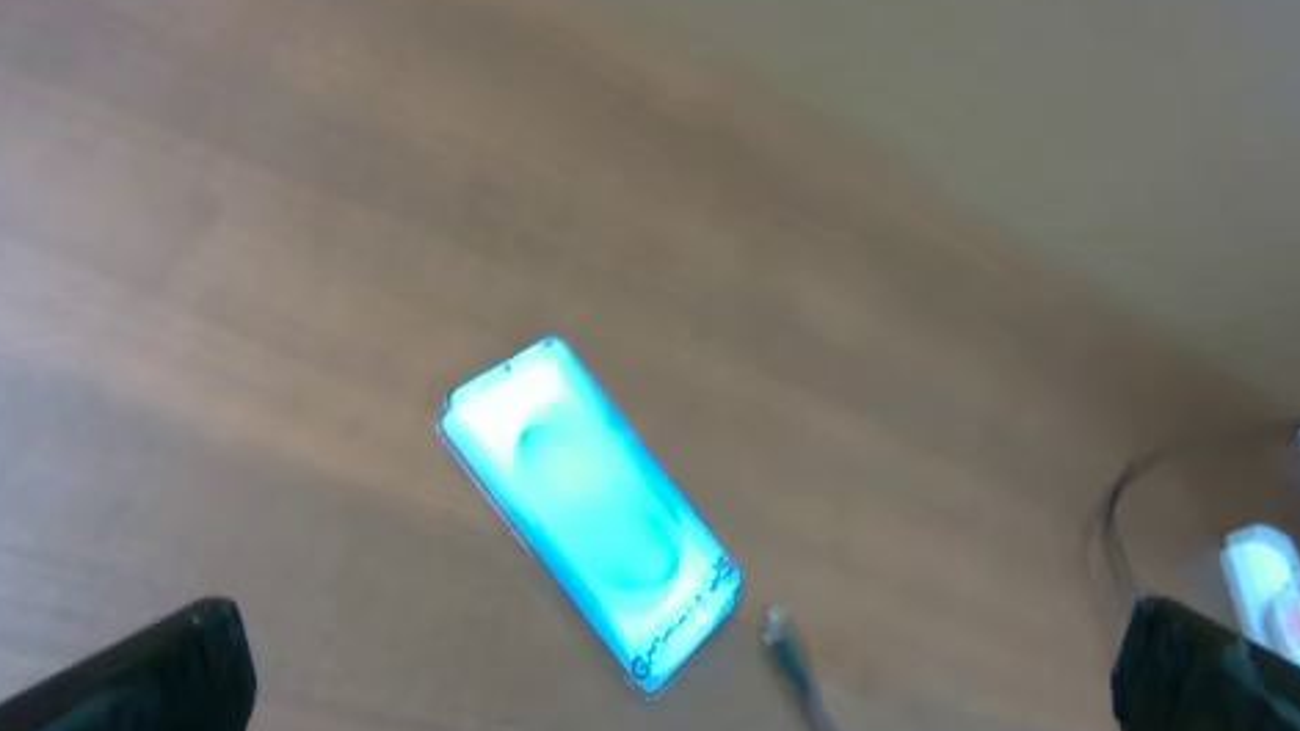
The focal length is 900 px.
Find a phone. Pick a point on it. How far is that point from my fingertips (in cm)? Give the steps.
Where the fingertips would meet: pixel (683, 644), depth: about 9.5 cm
Phone: pixel (539, 437), depth: about 38.0 cm
Forward = object depth - fingertip depth = 38.0 - 9.5 = 28.5 cm
Right of the fingertips: about -6.4 cm
Down from the fingertips: about 1.2 cm
Distance = sqrt(forward^2 + right^2 + down^2) = sqrt(28.5^2 + (-6.4)^2 + 1.2^2) = 29.2 cm
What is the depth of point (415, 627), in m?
0.321
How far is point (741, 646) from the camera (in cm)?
38.8
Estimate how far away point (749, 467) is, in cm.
44.3
